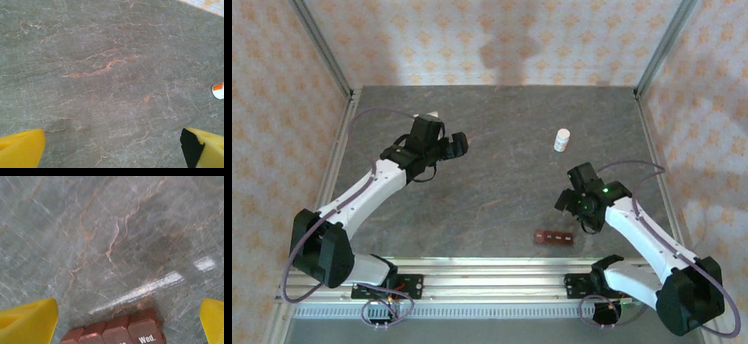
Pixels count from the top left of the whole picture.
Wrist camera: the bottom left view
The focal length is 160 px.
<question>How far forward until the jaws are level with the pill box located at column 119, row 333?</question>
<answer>Something like 1.2 inches.</answer>
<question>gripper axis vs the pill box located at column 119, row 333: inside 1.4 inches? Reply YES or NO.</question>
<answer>NO</answer>
